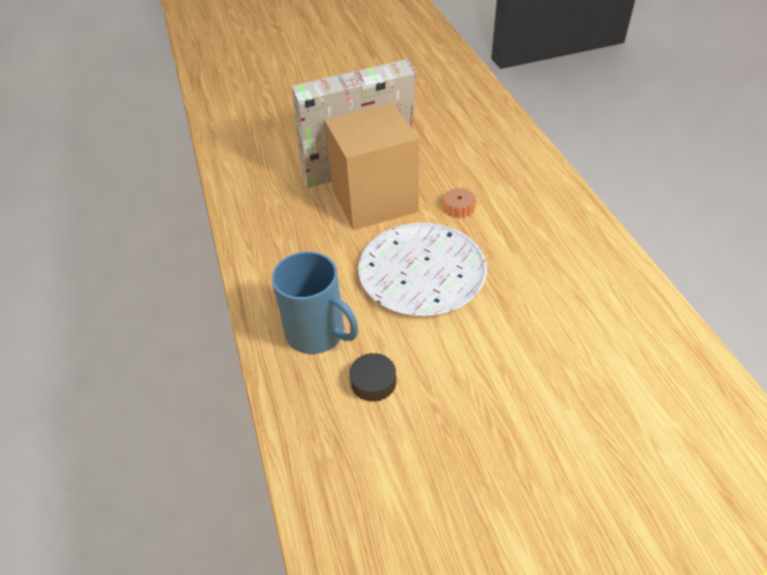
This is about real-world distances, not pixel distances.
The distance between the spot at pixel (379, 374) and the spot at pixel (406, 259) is 8.3 inches.
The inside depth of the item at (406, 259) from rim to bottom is 0.4 inches.
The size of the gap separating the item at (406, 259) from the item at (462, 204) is 1.3 inches.
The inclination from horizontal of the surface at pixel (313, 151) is 80°.
